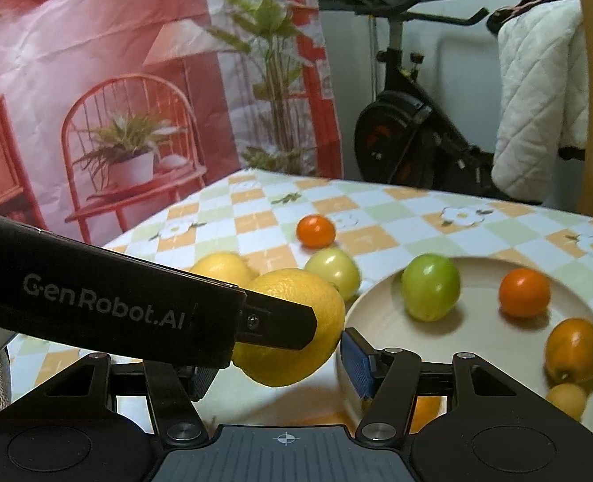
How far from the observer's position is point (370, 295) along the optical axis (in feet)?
0.764

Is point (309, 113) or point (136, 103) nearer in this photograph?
point (136, 103)

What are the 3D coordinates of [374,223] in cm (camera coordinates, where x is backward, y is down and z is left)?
(-38.2, -2.1, -9.2)

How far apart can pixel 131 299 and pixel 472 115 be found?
1.433m

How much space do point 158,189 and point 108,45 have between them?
18.48 inches

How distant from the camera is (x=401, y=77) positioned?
1.076 metres

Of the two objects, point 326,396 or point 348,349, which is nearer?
point 348,349

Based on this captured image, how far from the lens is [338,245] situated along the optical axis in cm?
35.0

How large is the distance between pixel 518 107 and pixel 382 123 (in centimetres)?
69.6

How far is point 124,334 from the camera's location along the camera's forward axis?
0.202 ft

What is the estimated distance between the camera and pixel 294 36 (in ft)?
3.081

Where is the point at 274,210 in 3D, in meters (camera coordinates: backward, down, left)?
(-0.460, -0.042, 0.031)

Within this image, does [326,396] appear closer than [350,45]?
Yes

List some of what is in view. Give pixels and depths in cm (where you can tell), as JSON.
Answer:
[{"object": "oblong orange fruit", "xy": [575, 351]}, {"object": "green tomato", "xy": [431, 287], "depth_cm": 20.7}, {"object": "plate", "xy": [497, 346], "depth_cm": 18.9}, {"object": "orange tomato", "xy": [524, 292], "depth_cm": 19.2}]

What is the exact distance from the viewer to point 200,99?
887 millimetres

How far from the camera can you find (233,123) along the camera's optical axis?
37.95 inches

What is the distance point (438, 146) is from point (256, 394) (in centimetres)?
113.6

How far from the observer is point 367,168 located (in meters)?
1.432
